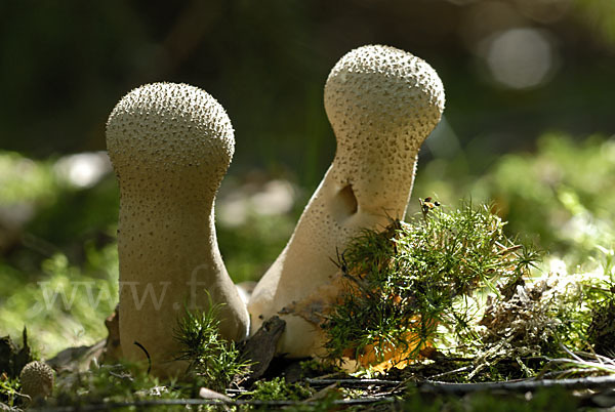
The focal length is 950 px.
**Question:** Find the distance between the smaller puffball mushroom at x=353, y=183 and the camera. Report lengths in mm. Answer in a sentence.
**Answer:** The range from the camera to the smaller puffball mushroom at x=353, y=183 is 320 millimeters.

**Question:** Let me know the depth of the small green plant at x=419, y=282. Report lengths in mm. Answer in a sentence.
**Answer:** The camera sees the small green plant at x=419, y=282 at a depth of 293 millimeters.

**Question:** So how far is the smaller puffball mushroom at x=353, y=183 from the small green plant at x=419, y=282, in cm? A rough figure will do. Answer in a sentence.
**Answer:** The smaller puffball mushroom at x=353, y=183 and the small green plant at x=419, y=282 sit about 5 centimeters from each other.

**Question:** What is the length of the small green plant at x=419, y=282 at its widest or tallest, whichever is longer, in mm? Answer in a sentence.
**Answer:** The overall length of the small green plant at x=419, y=282 works out to 65 millimeters.

